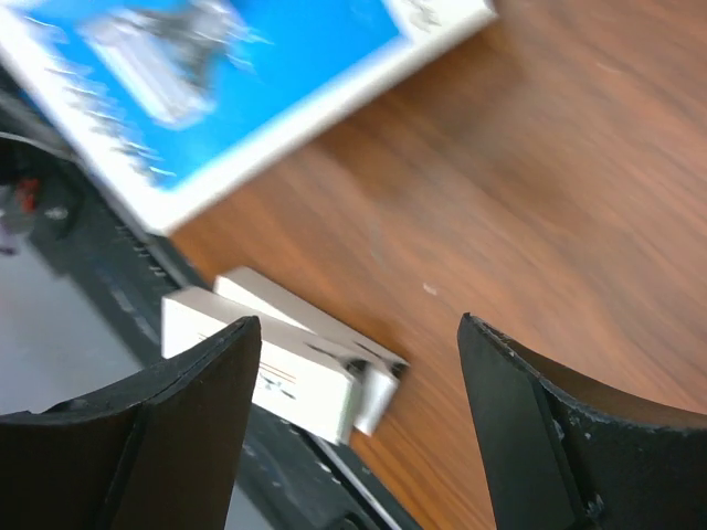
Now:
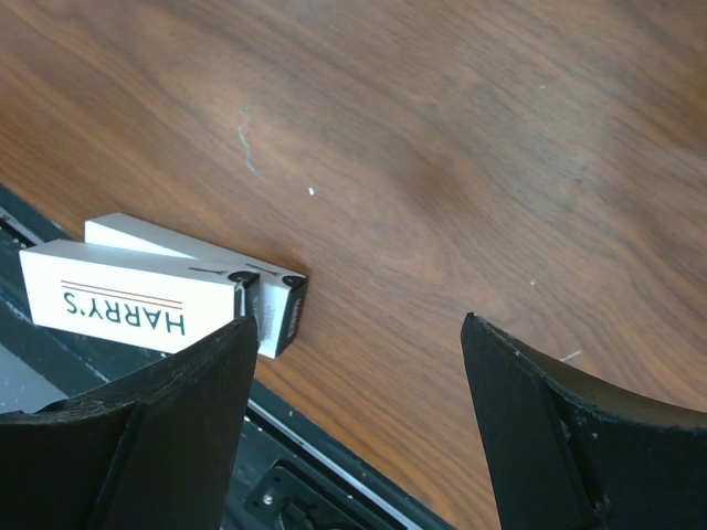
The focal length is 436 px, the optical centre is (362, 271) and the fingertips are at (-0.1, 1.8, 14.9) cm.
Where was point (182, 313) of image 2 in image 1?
[294, 386]
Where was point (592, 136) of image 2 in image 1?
out of view
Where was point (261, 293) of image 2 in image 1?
[367, 377]
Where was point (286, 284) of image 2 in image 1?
[391, 372]
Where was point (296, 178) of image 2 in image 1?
[416, 273]
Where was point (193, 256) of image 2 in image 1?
[308, 327]
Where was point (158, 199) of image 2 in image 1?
[284, 263]
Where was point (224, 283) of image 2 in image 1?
[338, 370]
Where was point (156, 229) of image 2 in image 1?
[278, 290]
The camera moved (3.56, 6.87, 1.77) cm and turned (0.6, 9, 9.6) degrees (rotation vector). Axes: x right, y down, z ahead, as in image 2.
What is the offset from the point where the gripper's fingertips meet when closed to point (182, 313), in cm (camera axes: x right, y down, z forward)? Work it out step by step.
Same point in image 1: (294, 386)
Lens distortion: small
With the camera's turn undone = (294, 386) rotated by (-0.6, -9, -9.6) degrees = (243, 411)
Disparity in y = 411 - 313 = 98 px
Pixels from centre = 411 - 271 = 140 px
Depth = (focal length · move down - pixels from centre · move ahead) / disparity = (436 · 6.87 - 140 · 1.77) / 98 = (2995.32 - 247.8) / 98 = 2747.52 / 98 = 28.0 cm
Right of the camera = (x - centre x) · depth / focal length = (182 - 362) · 28.0 / 436 = -11.6 cm
Down from the camera = (y - centre y) · depth / focal length = (313 - 271) · 28.0 / 436 = 2.7 cm
From the fingertips = (right, down, depth) - fingertips = (-11.6, 2.7, 28.0) - (-0.1, 1.8, 14.9) = (-11.5, 0.9, 13.1) cm
Would closing now pinch that exact spot? no
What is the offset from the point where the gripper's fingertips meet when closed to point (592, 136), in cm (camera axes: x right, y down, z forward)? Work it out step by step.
Same point in image 1: out of view, so can't triangulate
Estimated depth ≈ 25.8 cm
Right of the camera ≈ 13.8 cm
Down from the camera ≈ -8.1 cm
From the fingertips = (right, down, depth) - fingertips = (13.8, -8.1, 25.8) - (-0.1, 1.8, 14.9) = (13.9, -9.9, 10.9) cm
Would closing now pinch that exact spot? no
